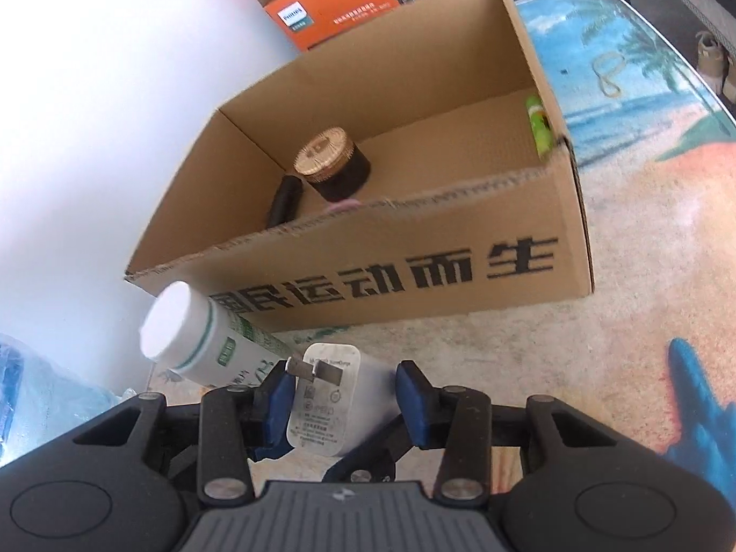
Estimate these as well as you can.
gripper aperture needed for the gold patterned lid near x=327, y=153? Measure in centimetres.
5.2
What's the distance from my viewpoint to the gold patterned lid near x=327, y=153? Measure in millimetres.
336
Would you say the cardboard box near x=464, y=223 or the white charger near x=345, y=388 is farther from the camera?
cardboard box
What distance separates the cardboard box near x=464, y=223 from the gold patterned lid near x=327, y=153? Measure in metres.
0.209
